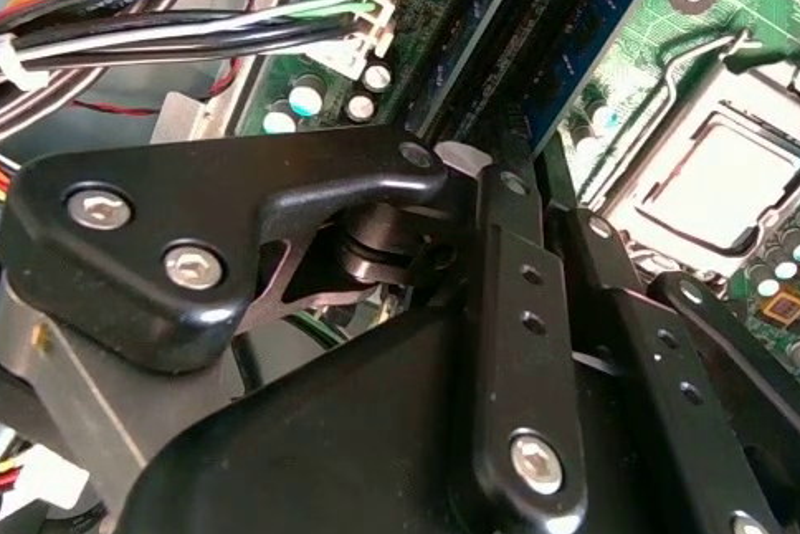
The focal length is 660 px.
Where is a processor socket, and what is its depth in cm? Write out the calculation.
Position in the image: (742, 149)
Endpoints: (654, 250), (790, 93)
Size in the image = sqrt((790 - 654)^2 + (250 - 93)^2) = 208 px
Real size: about 5.5 cm
Depth = focal length * real size / size in the image = 660 * 5.5 / 208 = 17.5 cm
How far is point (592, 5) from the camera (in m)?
0.141
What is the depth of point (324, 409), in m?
0.069
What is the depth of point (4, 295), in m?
0.072
